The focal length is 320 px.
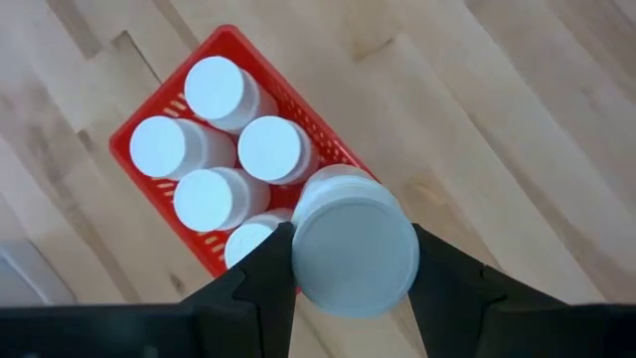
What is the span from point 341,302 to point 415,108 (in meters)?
0.183

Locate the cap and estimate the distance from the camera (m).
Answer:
[354,253], 0.088 m

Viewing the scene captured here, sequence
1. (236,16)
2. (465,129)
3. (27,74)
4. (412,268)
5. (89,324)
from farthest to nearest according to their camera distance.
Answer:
(27,74) → (236,16) → (465,129) → (412,268) → (89,324)

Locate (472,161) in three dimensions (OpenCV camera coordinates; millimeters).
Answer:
(110, -15, 232)

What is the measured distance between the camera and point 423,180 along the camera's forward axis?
0.236 metres

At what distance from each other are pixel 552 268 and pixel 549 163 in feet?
0.242

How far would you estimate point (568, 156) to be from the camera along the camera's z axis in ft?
0.734

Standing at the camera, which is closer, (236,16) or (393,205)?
(393,205)

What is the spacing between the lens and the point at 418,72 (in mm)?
236

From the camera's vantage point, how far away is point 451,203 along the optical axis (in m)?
0.233

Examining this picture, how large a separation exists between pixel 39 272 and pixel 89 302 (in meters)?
0.045

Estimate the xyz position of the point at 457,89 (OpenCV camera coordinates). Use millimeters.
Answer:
(100, -67, 233)

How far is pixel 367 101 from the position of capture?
0.241m

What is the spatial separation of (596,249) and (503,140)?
98 mm

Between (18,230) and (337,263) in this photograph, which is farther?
(18,230)

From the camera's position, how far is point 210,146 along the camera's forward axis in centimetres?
19.6

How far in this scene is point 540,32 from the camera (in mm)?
226

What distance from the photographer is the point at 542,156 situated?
22.6 centimetres
